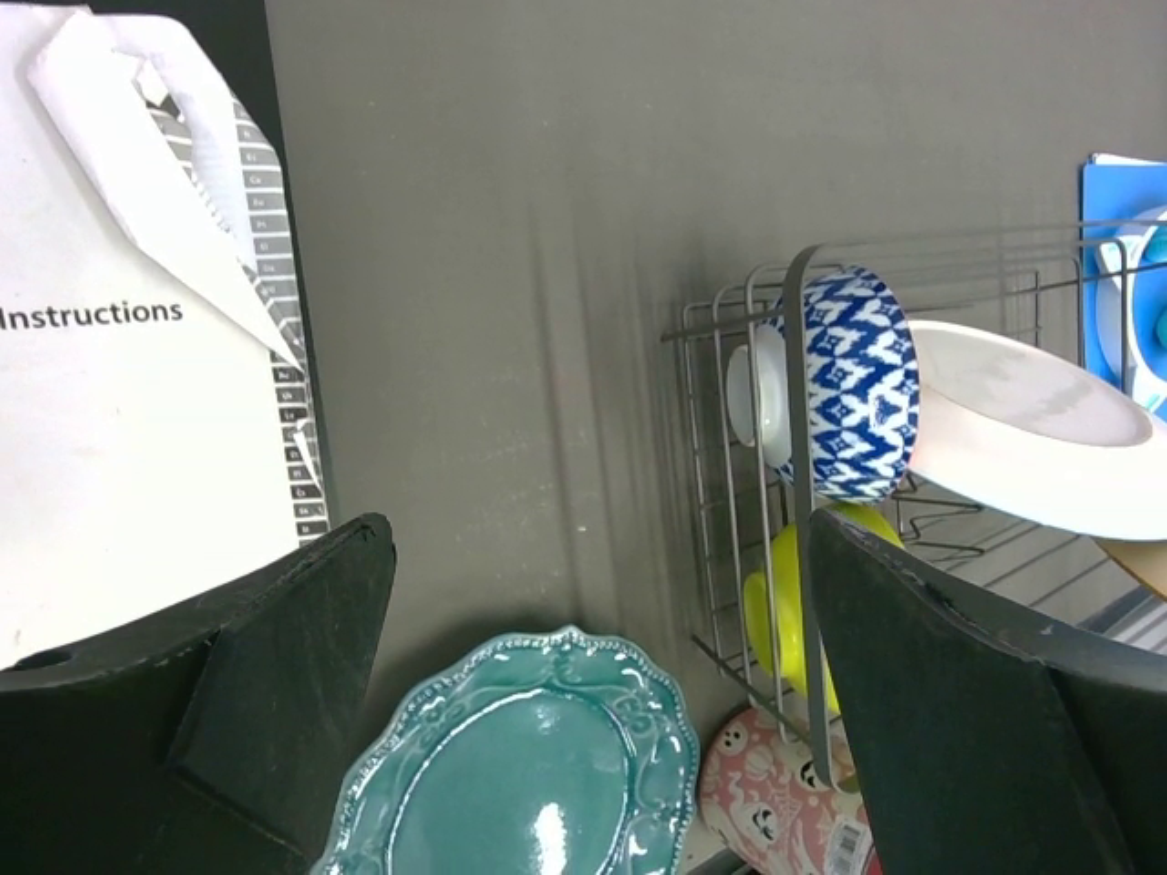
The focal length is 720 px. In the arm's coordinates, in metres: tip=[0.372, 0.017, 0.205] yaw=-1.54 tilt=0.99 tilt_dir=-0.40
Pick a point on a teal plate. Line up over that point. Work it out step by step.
Teal plate: at (540, 757)
Going straight down, the gripper lands at: (372, 480)
Offset right in the picture ≈ 0.083 m
Offset up in the picture ≈ -0.143 m
Picture right, in the arm's axes = (cos(yaw), sin(yaw)) = (cos(-1.54), sin(-1.54)) = (0.031, -1.000)
Picture up, in the arm's axes = (-sin(yaw), cos(yaw)) = (1.000, 0.031)
Move = offset right * picture right + offset up * picture up = 0.083 * (0.031, -1.000) + (-0.143) * (1.000, 0.031) = (-0.140, -0.087) m
Target = tip + move = (0.372, 0.017) + (-0.140, -0.087) = (0.232, -0.070) m
Distance to move = sqrt((-0.140)^2 + (-0.087)^2) = 0.165 m
Lined up before moving (within 0.02 m)? 0.165 >= 0.02, so no
